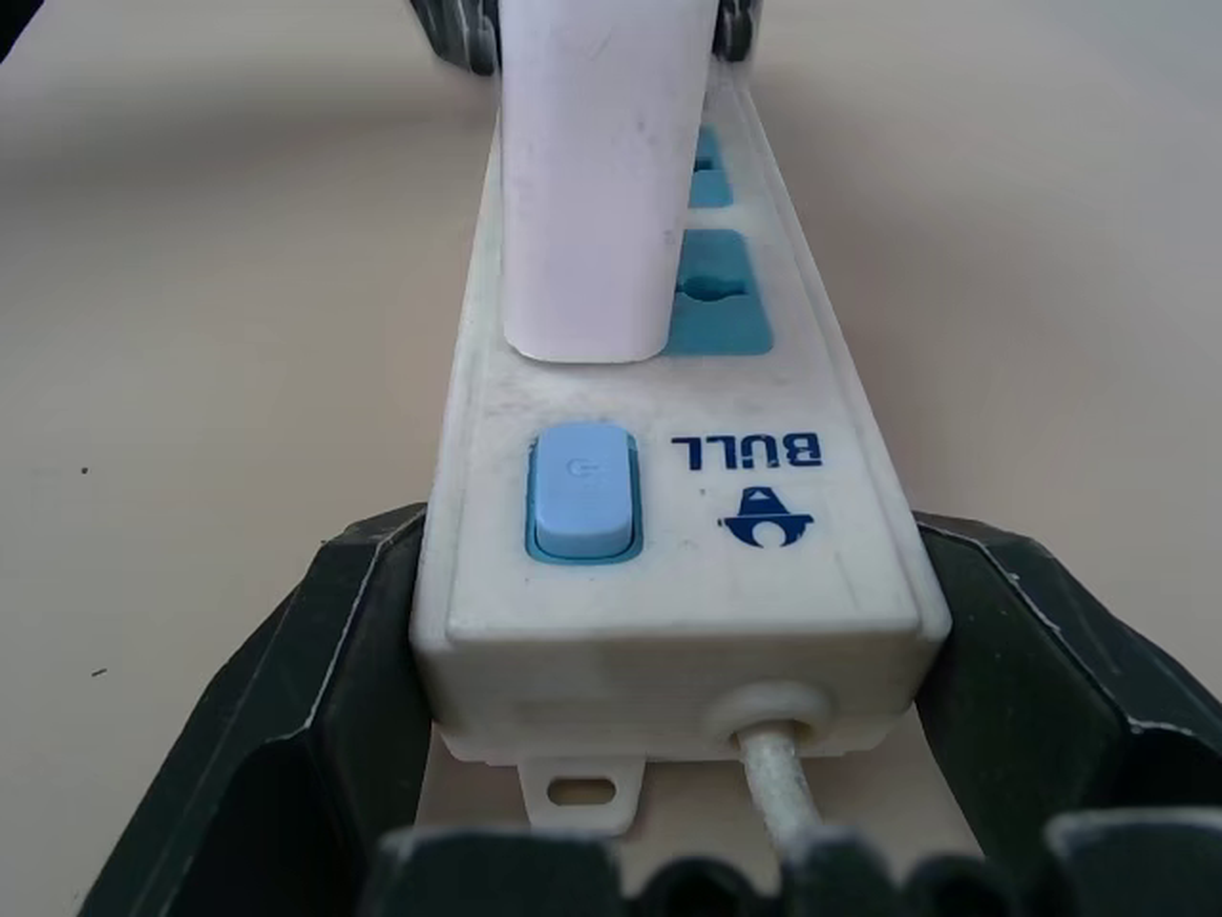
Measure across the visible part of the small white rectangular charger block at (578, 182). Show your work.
True span ~ 2.1 cm
Edges: (503, 182), (690, 182)
Span in pixels = 690 - 503 = 187 px
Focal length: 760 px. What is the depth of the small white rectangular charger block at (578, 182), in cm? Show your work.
Depth = focal length * true span / span in pixels = 760 * 2.1 / 187 = 8.5 cm
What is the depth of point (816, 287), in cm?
11.3
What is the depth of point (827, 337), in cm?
10.3
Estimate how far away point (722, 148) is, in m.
0.15
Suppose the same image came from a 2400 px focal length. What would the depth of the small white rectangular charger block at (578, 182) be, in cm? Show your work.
Depth = focal length * true span / span in pixels = 2400 * 2.1 / 187 = 27.0 cm
